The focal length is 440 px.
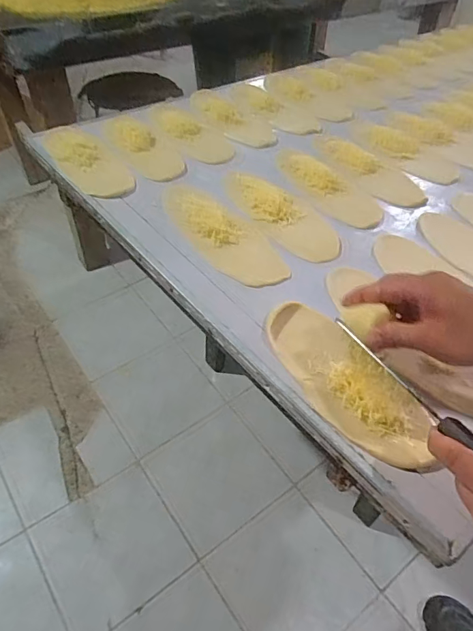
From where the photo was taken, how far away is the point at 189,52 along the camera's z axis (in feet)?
5.239

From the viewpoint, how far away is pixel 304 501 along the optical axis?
3.847ft

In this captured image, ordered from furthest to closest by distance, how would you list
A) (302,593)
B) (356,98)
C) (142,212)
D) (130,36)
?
(130,36), (302,593), (356,98), (142,212)

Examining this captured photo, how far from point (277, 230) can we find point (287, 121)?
1.101ft

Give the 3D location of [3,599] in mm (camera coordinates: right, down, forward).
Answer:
(-511, 625, 975)

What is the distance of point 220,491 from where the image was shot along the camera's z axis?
1201mm

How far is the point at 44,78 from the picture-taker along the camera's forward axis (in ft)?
4.396

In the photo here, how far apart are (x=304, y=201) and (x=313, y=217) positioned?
0.038 m

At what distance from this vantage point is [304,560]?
1094mm

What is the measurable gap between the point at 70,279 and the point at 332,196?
1.270 metres

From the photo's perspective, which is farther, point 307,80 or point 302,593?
point 302,593

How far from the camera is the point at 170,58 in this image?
157.2 cm

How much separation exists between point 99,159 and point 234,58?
131.9 centimetres

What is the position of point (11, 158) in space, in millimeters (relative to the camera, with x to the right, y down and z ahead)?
(-1126, -787, 2228)

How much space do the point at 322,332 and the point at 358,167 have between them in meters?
0.369

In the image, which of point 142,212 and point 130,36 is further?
point 130,36

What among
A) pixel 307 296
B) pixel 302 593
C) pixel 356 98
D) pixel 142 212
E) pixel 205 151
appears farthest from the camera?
pixel 302 593

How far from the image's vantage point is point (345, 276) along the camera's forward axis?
0.546 metres

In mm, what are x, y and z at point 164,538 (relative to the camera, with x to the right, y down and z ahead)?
(-180, 560, 1114)

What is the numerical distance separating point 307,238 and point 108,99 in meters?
1.340

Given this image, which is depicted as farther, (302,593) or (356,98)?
(302,593)

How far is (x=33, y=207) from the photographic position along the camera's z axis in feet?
6.722

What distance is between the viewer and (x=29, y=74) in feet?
4.321
